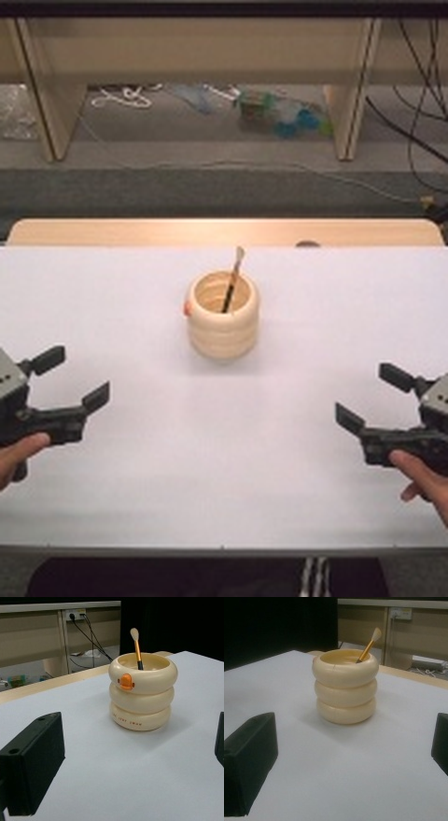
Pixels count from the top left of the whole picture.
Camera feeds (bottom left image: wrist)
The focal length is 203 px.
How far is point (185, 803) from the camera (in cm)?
21.8
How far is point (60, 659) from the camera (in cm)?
180.4
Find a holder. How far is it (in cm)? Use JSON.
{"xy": [142, 691], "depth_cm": 27.4}
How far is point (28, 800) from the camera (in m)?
0.07
